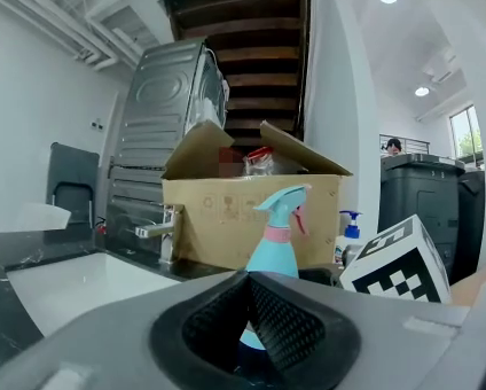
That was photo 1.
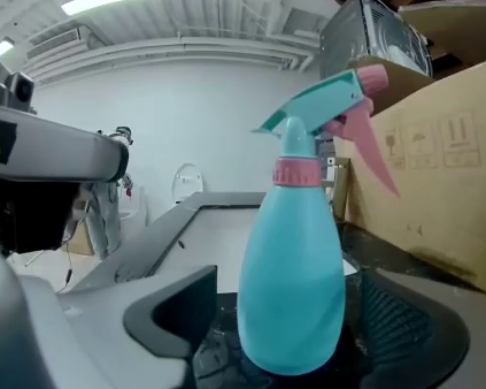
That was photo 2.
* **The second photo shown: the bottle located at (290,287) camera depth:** 8.9 cm
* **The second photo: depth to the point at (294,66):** 211.7 cm
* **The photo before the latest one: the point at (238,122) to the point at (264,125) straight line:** 183.8 cm
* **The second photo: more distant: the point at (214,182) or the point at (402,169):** the point at (214,182)
